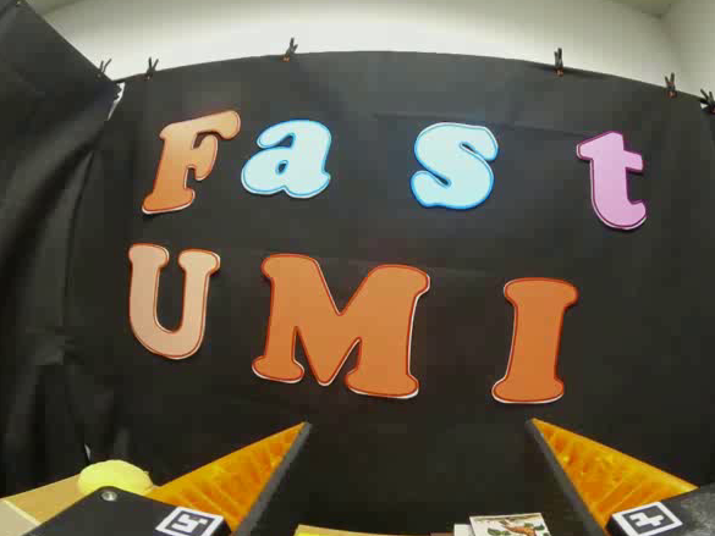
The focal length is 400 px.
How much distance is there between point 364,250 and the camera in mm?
902

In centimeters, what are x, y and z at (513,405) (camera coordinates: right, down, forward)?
(32.6, 34.5, 76.7)

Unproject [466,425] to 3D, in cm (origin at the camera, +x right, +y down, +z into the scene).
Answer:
(22.3, 39.2, 77.8)

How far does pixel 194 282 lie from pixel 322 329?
1.225 feet

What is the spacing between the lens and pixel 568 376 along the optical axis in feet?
2.49

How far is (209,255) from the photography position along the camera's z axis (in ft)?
3.23

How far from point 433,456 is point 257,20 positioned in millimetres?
1916

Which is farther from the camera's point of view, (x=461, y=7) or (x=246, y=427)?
(x=461, y=7)

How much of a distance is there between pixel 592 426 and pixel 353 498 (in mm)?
580

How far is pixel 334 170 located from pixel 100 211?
2.669ft

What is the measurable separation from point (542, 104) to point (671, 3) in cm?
187.6

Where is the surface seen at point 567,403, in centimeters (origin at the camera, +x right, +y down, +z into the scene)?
(44.9, 34.8, 74.5)

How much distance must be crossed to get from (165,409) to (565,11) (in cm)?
244.2

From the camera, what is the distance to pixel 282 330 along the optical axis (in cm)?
89.8

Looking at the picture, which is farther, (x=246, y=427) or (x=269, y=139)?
(x=269, y=139)

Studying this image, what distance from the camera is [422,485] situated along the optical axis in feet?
2.51

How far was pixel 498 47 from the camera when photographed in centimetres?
132.1

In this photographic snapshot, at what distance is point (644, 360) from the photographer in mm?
727

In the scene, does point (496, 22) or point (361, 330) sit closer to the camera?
point (361, 330)

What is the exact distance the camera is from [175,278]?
100.1 cm

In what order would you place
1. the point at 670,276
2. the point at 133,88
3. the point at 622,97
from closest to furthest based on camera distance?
1. the point at 670,276
2. the point at 622,97
3. the point at 133,88

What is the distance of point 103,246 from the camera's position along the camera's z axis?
1.10 m

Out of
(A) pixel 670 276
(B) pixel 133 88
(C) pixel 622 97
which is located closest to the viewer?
(A) pixel 670 276
